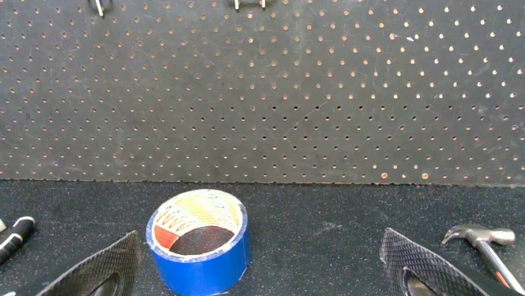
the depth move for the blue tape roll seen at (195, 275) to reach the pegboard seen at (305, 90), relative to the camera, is farther
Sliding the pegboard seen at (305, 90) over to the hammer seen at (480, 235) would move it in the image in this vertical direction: down.
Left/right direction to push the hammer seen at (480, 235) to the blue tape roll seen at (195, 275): left.
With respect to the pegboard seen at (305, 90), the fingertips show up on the left side of the frame.
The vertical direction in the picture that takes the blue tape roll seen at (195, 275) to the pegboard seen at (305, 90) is up.
